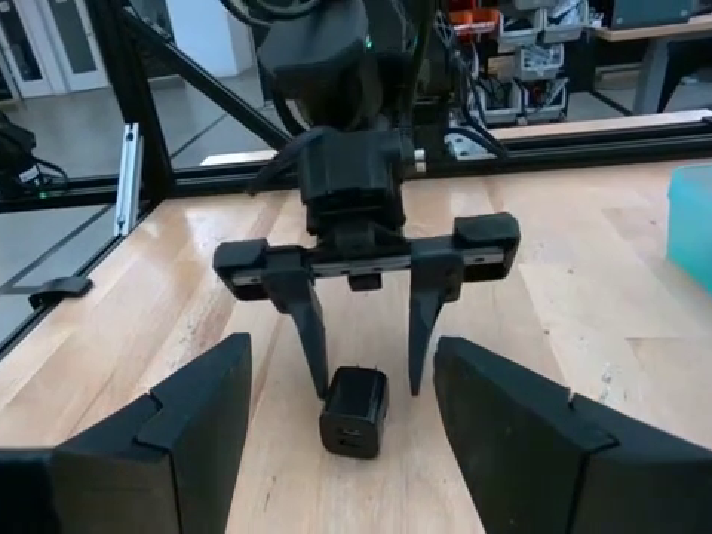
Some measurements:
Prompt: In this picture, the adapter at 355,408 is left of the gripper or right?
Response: right

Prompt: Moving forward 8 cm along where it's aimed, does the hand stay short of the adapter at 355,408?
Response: yes

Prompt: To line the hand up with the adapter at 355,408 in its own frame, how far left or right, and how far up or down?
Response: 2.3 cm right; 10.0 cm down

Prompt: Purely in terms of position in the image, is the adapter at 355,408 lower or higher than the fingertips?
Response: lower

